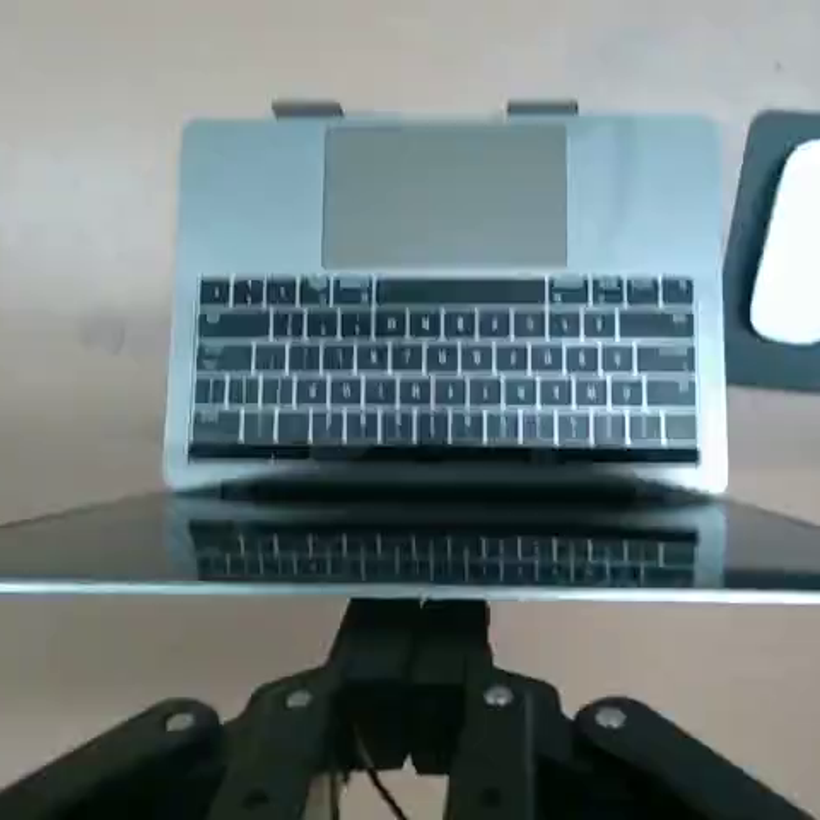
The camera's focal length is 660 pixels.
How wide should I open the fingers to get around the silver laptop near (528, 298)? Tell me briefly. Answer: Around 0.199 m across.
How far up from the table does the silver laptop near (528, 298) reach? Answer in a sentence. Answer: It's 0.091 m tall.
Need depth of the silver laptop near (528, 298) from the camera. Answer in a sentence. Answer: I'd estimate 0.358 m.
